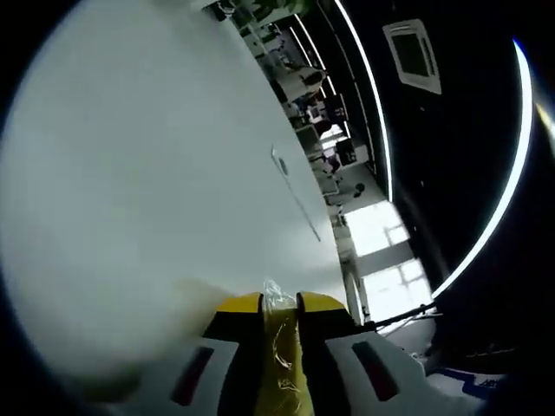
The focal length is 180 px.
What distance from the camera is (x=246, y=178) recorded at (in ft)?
0.671

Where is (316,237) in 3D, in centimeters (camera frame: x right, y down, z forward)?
(9.7, 8.0, 48.5)

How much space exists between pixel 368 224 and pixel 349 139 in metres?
2.991

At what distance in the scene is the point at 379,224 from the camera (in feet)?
16.547

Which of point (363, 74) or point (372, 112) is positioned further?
point (372, 112)

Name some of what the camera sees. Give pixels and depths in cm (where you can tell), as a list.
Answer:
- yellow silicone block [282, 347]
- white table [156, 156]: 9.0 cm

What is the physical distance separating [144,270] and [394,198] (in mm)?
6190

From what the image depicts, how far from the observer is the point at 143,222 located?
7.3cm

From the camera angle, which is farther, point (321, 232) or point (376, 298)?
point (376, 298)

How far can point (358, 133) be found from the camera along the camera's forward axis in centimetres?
610.6

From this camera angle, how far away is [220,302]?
10.4cm

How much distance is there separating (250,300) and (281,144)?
1.385 feet

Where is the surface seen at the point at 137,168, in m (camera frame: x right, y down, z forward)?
(-0.078, -0.022, 0.075)

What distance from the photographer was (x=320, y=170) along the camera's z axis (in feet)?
9.942

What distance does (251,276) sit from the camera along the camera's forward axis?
0.486 ft

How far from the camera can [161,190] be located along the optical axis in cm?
9.0

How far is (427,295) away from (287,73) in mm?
5592

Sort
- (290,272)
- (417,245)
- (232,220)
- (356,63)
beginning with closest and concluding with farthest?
(232,220) → (290,272) → (356,63) → (417,245)
